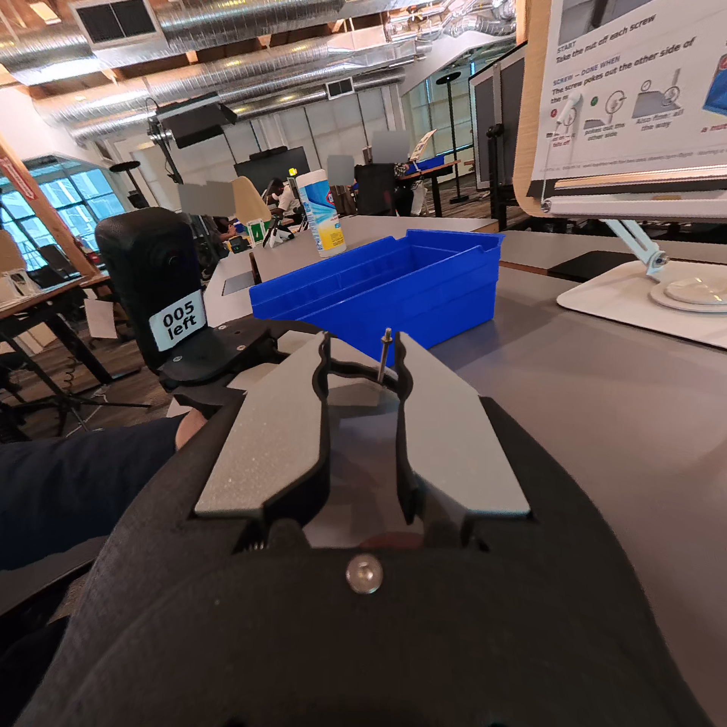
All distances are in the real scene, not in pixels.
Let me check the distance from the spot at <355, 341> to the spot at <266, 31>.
approx. 508.6 centimetres
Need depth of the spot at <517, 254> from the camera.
approx. 57.7 centimetres
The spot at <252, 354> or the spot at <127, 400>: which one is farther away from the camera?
the spot at <127, 400>
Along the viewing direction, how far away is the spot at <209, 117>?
approx. 131.2 centimetres
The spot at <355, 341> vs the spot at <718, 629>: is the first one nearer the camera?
no
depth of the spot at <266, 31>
approx. 351.3 centimetres
